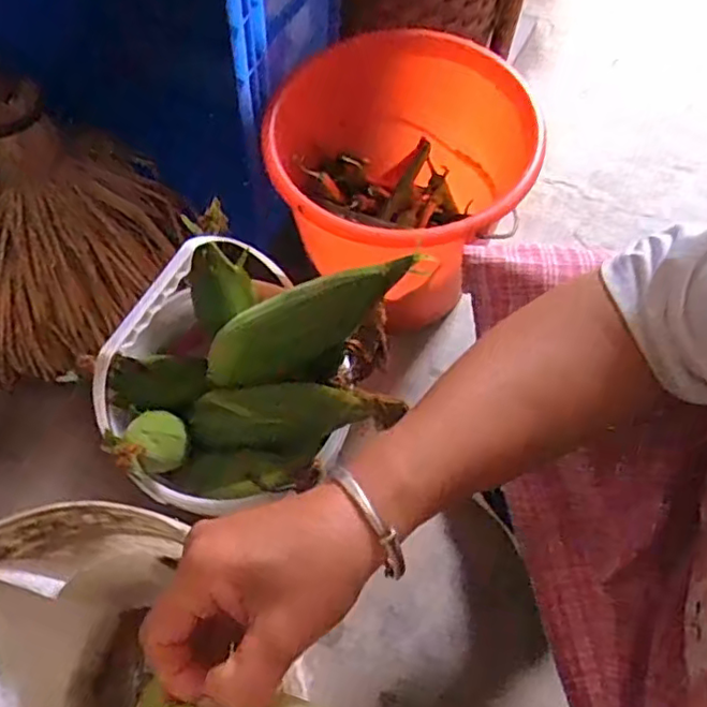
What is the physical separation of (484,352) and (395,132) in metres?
0.61

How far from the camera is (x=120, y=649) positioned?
2.198 ft

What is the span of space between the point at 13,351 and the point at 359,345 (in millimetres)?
511

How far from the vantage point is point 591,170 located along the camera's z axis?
3.377ft

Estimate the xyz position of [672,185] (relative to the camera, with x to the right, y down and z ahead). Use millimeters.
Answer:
(490, -260, 1021)

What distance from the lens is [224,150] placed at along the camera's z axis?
2.887 ft

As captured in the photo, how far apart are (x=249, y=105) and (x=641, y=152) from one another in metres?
0.65

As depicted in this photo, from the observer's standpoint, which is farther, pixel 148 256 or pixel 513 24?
pixel 513 24

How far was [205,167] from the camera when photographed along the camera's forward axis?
0.92 m

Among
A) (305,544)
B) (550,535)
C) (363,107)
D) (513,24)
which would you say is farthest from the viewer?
(513,24)

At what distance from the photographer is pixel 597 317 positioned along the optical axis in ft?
1.14

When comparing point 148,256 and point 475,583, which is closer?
point 475,583

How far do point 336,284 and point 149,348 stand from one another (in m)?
0.27

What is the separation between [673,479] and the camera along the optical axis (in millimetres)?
416

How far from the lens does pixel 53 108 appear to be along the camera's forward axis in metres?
0.87

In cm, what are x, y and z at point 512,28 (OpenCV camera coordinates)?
(27.6, -56.8, 114.3)

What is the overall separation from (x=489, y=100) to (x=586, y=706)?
0.67 meters

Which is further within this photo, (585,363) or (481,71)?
(481,71)

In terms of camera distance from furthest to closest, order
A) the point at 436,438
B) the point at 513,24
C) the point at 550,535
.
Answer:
the point at 513,24, the point at 550,535, the point at 436,438

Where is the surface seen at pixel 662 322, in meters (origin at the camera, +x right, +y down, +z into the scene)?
(0.152, -0.016, 0.328)

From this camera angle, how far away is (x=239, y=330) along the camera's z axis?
61.8 cm

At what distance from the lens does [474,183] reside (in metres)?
0.90

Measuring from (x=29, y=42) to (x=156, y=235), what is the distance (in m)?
0.28
